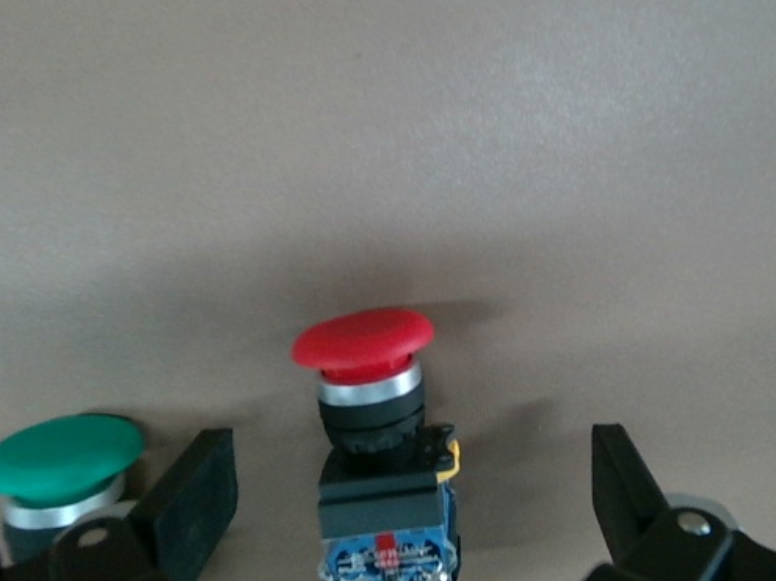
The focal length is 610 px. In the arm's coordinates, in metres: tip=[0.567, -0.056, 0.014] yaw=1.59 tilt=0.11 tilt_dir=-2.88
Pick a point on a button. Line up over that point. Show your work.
Button: at (370, 443)
Where the gripper would land: (414, 431)
Offset right in the picture ≈ -0.012 m
Offset up in the picture ≈ -0.002 m
Picture right, in the arm's axes = (cos(yaw), sin(yaw)) = (cos(1.59), sin(1.59)) = (-0.019, 1.000)
Picture up, in the arm's axes = (-sin(yaw), cos(yaw)) = (-1.000, -0.019)
Move = offset right · picture right + offset up · picture up = -0.012 · (-0.019, 1.000) + (-0.002) · (-1.000, -0.019) = (0.002, -0.012) m
Goal = tip + move = (0.567, -0.056) + (0.002, -0.012) = (0.569, -0.068) m
Distance to move = √(0.002² + (-0.012)²) = 0.012 m
Lined up before the move (within 0.02 m)? 0.012 < 0.02, so yes
